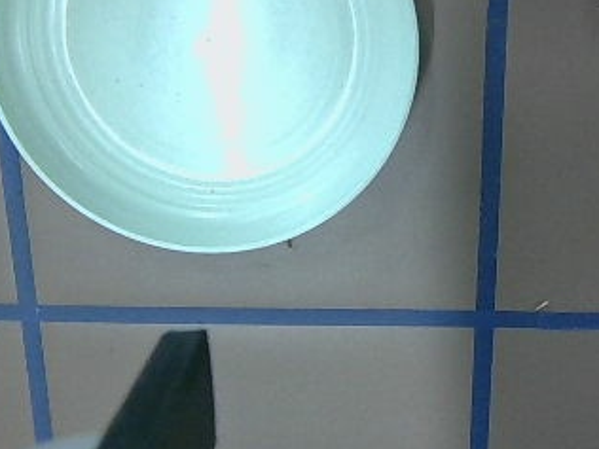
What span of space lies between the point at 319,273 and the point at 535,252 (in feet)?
0.363

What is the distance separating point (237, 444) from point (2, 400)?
0.129 m

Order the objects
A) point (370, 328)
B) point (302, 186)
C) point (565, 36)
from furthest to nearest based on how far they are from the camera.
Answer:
point (370, 328) > point (302, 186) > point (565, 36)

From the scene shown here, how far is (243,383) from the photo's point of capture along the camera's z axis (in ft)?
1.618

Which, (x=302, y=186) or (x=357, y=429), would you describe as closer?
(x=302, y=186)

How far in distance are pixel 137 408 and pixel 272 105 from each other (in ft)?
1.015

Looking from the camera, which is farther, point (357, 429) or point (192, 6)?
point (357, 429)

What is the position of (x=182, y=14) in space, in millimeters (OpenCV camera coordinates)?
(-54, -98, 413)

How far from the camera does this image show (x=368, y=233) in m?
0.450

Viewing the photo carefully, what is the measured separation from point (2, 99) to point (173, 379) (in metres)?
0.321

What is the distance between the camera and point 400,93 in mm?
399

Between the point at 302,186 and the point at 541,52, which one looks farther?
the point at 302,186

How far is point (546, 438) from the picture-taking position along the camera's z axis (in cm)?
48.4

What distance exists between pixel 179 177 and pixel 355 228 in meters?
0.090

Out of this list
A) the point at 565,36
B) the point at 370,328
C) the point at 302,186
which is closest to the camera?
the point at 565,36

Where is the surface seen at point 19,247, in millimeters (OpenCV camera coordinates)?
(-141, 10, 478)

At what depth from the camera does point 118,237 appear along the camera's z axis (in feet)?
1.538

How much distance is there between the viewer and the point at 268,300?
18.58 inches

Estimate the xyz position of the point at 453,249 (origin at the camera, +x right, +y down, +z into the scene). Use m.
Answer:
(0.078, 0.013, 0.448)

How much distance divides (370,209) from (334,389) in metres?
0.106

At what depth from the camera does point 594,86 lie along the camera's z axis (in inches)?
15.97

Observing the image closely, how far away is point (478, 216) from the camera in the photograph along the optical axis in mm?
439

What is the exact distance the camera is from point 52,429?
1.705ft
